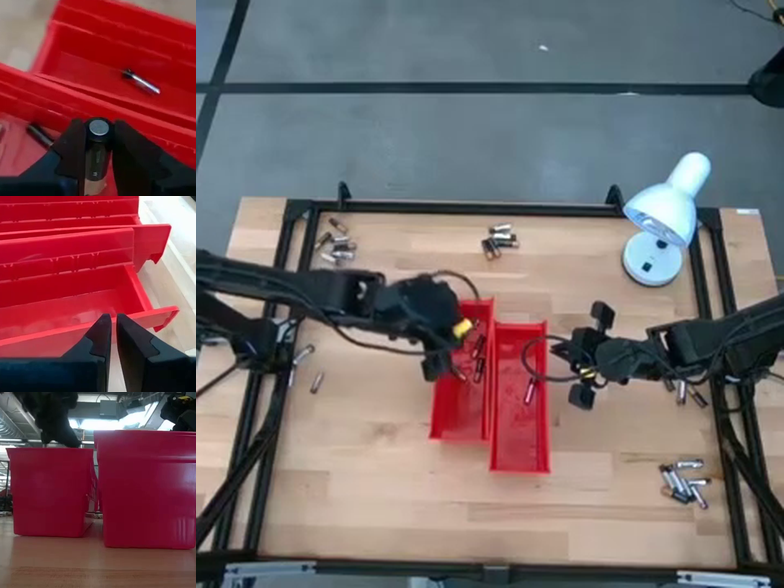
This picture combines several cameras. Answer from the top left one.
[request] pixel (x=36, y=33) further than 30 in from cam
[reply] No
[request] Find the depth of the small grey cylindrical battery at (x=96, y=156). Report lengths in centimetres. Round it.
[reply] 10 cm
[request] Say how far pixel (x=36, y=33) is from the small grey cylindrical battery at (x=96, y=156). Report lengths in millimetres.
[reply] 256 mm
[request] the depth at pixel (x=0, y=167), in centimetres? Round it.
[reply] 25 cm
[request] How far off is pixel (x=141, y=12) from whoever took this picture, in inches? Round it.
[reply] 9 in
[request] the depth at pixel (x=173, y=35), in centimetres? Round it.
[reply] 25 cm
